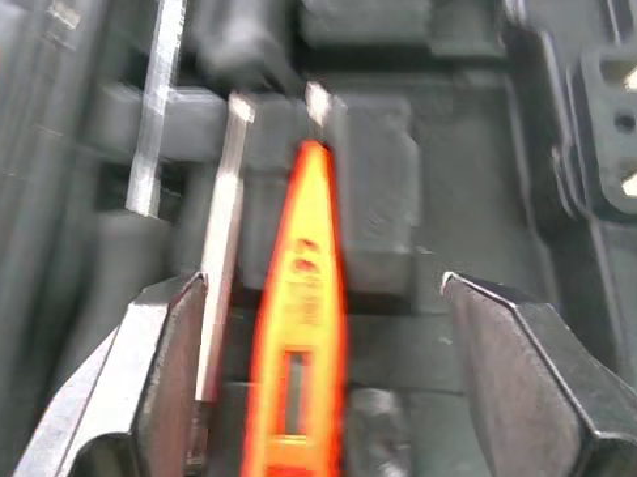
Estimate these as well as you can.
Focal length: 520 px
Question: how far is the surface at 555,279 from the surface at 280,162 in real life
A rough figure will do.
Answer: About 71 mm.

Question: How far is the surface at 18,106 from the surface at 530,199? A rough figure will do.
Answer: About 131 mm.

Question: what depth is the surface at 471,178 at
A rough figure will do.
Answer: About 138 mm.

Question: Work out how far the surface at 555,279 is from the camera's viewpoint. A rough figure will do.
Answer: About 125 mm.

Question: If you stretched a string from the surface at 471,178 straight to the surface at 276,403, how long would it be? A rough figure will do.
Answer: About 78 mm.

Question: distance camera the surface at 280,162
A rough figure will do.
Answer: About 124 mm.

Question: checking depth order, the surface at 276,403 or the surface at 233,205 nearer the camera?
Answer: The surface at 276,403.

